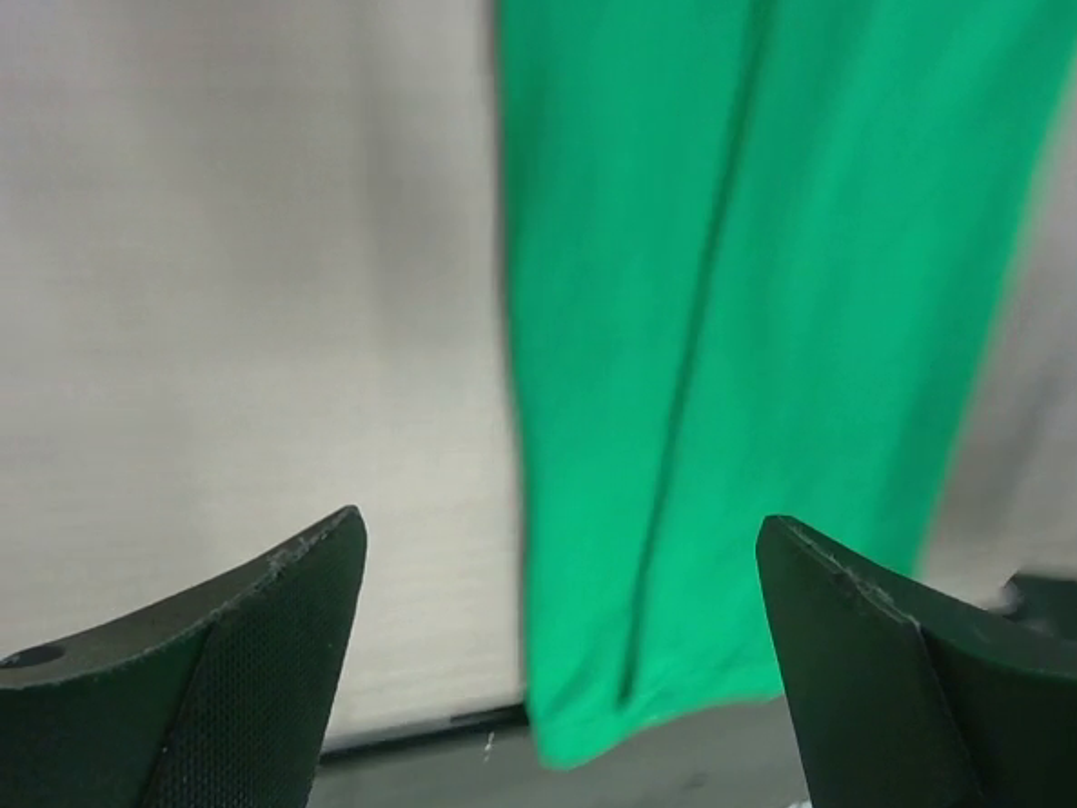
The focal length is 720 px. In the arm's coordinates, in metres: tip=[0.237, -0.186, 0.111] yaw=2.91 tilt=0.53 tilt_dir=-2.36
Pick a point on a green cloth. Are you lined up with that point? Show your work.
Green cloth: at (765, 195)
Going straight down, the gripper lands at: (480, 378)
Offset right in the image ≈ 0.093 m
Offset up in the image ≈ 0.056 m
Image right, in the arm's axes = (cos(yaw), sin(yaw)) = (cos(2.91), sin(2.91)) = (-0.973, 0.230)
Image up, in the arm's axes = (-sin(yaw), cos(yaw)) = (-0.230, -0.973)
Move = offset right × image right + offset up × image up = 0.093 × (-0.973, 0.230) + 0.056 × (-0.230, -0.973) = (-0.103, -0.033) m
Goal = tip + move = (0.237, -0.186) + (-0.103, -0.033) = (0.134, -0.219) m
Length of the move = √((-0.103)² + (-0.033)²) = 0.108 m
Lined up (within 0.02 m)? 0.108 ≥ 0.02, so no
